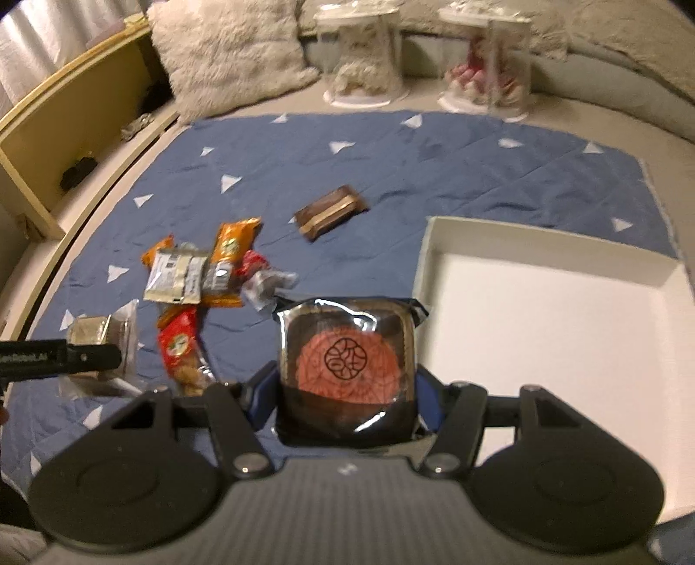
(1) Please report how much more distance separates the camera from the blue quilt @ x=391, y=165 than from the white box @ x=560, y=313. [centimeters] Return JSON.
Solution: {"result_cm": 15.8}
(2) Judge whether the red cake @ x=347, y=360 lies more than 18 cm away from the camera. Return JSON.
Solution: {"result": false}
(3) what depth is the surface at x=199, y=327 at
[centimeters] Return JSON.
Solution: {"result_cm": 34.2}
(4) What distance is the surface at x=150, y=223 from the camera at? [centimeters] Return JSON.
Solution: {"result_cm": 44.3}
(5) what is distance between the surface at x=199, y=327 and the blue quilt @ x=391, y=165
[centimeters] Return JSON.
Solution: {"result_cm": 34.0}
(6) Quick check: how far is the red cake @ x=347, y=360 from the surface at x=390, y=386? [centimeters] Return JSON.
Solution: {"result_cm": 1.9}
